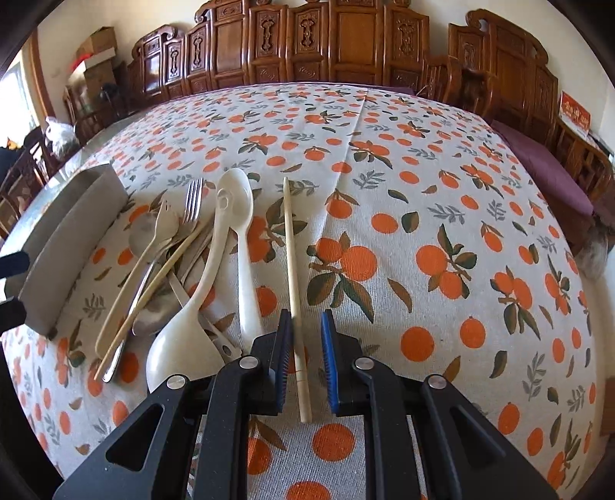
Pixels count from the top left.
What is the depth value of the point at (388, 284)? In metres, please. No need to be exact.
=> I'd say 0.14 metres.
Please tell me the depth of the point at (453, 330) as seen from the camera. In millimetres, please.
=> It's roughly 121 millimetres from the lens.
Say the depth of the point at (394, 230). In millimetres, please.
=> Looks like 169 millimetres.
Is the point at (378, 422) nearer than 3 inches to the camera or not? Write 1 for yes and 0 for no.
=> 1
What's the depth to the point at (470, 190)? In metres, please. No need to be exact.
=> Depth: 0.20 metres.
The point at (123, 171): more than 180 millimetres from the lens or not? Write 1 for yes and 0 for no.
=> 1
